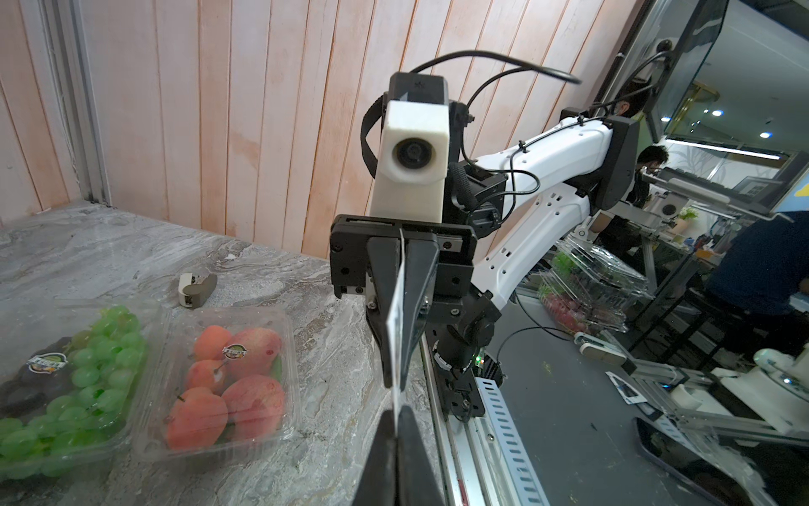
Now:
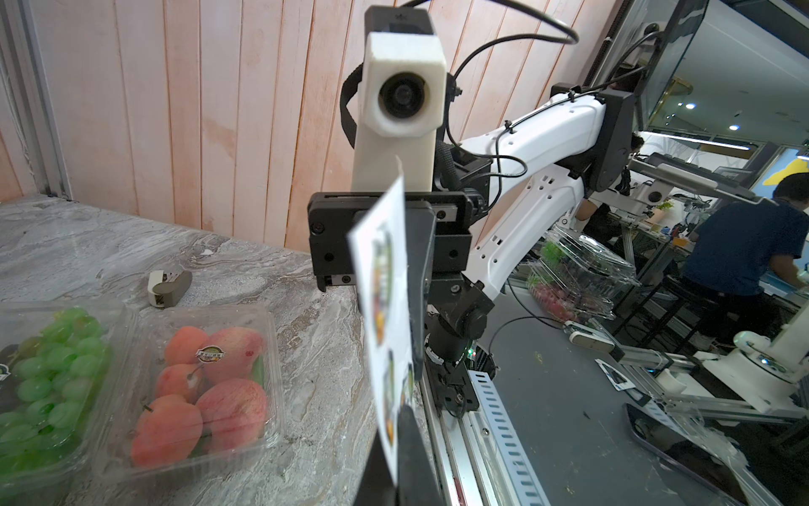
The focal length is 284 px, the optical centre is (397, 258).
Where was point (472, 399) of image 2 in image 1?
[479, 405]
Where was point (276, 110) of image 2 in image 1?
[297, 124]
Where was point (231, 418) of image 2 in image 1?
[253, 410]
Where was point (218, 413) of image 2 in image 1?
[241, 405]
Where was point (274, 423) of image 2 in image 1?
[291, 418]
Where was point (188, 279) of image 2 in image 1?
[214, 281]
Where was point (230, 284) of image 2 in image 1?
[251, 287]
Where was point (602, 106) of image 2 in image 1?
[609, 131]
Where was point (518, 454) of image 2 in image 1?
[522, 461]
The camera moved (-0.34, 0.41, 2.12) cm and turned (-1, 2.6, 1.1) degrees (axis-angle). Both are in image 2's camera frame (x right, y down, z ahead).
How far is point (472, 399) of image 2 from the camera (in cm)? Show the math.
Same point in image 1: (479, 405)
Lens distortion: small, but non-square pixels can throw off triangulation
Depth by eye ≈ 41.7 cm
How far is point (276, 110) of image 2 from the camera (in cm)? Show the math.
Same point in image 1: (297, 124)
Lens distortion: small, but non-square pixels can throw off triangulation
Depth by eye ≈ 56.0 cm
